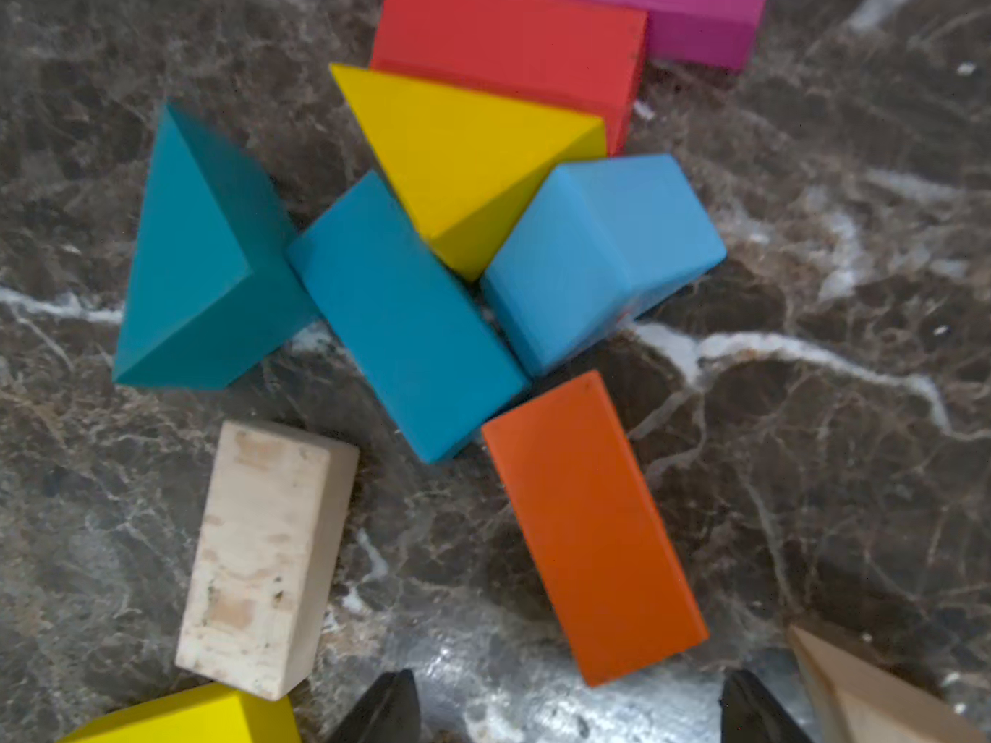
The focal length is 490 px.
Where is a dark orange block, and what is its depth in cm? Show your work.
Location: (562, 451)
Endpoints: (538, 397), (649, 664)
Apparent size = sqrt((649 - 538)**2 + (664 - 397)**2) = 289 px
Physical size ~ 5.9 cm
Distance from the camera = focal length * physical size / apparent size = 490 * 5.9 / 289 = 10.0 cm
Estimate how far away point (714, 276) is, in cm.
11.7
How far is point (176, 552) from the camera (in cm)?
13.6
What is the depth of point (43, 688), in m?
0.143
